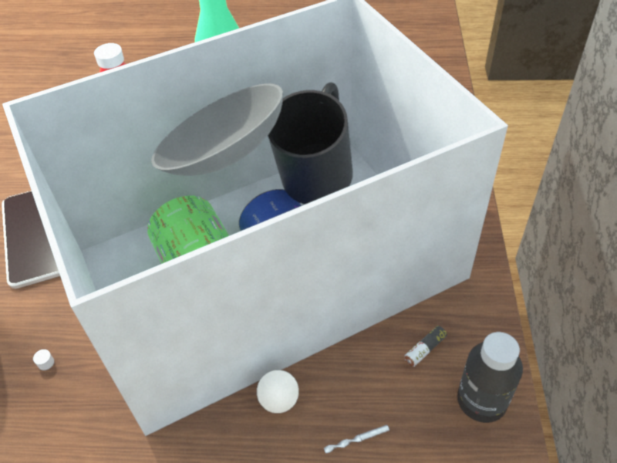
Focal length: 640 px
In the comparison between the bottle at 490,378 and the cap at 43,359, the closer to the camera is the bottle.
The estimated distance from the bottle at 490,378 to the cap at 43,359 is 44cm.
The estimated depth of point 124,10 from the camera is 112cm.
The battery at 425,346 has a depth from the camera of 65cm.
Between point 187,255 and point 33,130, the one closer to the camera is point 187,255.
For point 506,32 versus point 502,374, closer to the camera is point 502,374.
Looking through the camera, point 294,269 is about 54cm away.
